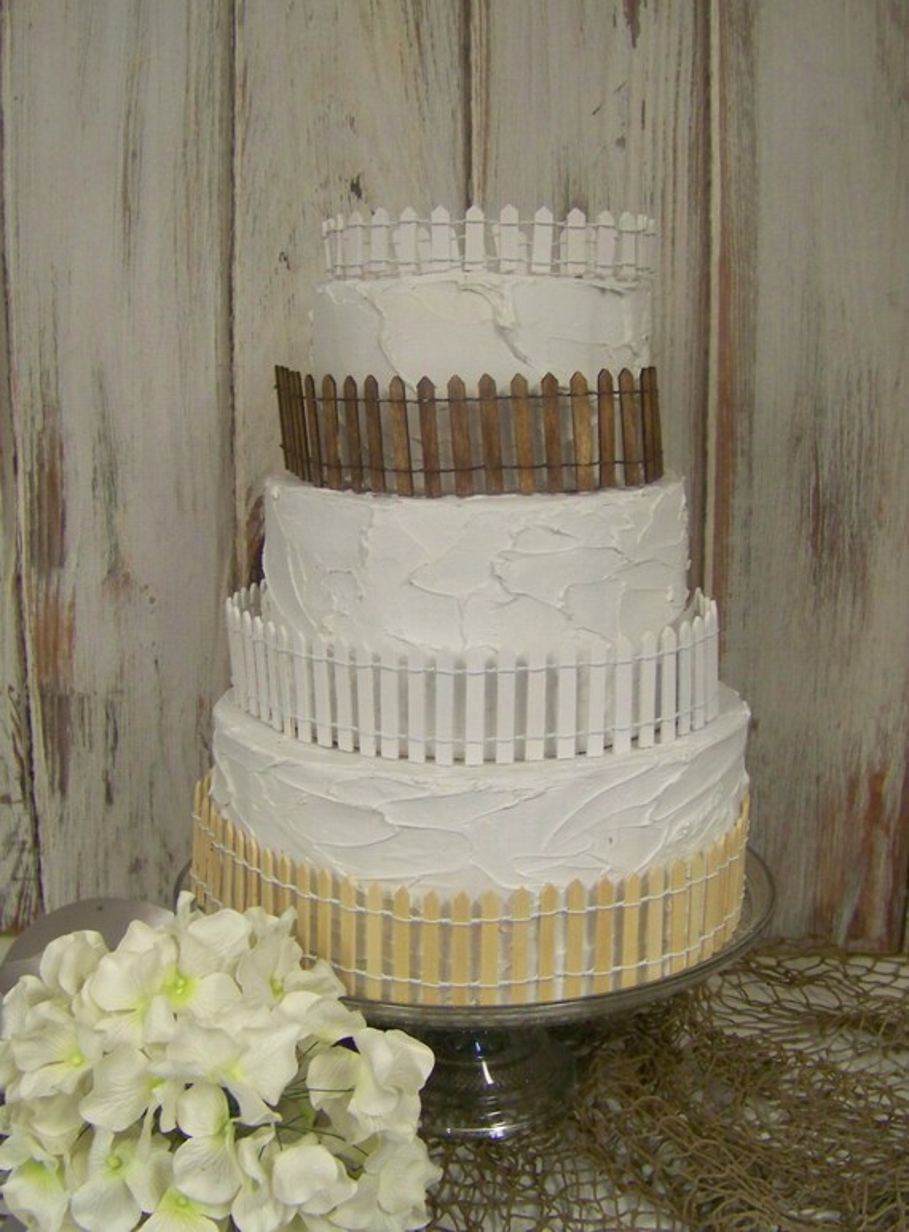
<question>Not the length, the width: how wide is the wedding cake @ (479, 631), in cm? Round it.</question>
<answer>~22 cm</answer>
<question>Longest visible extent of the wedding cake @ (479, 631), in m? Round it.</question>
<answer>~0.36 m</answer>
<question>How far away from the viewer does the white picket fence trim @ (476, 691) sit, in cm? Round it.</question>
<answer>~92 cm</answer>
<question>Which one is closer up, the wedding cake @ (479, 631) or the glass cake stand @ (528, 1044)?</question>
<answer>The wedding cake</answer>
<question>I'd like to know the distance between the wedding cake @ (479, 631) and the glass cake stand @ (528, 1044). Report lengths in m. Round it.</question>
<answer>~0.26 m</answer>
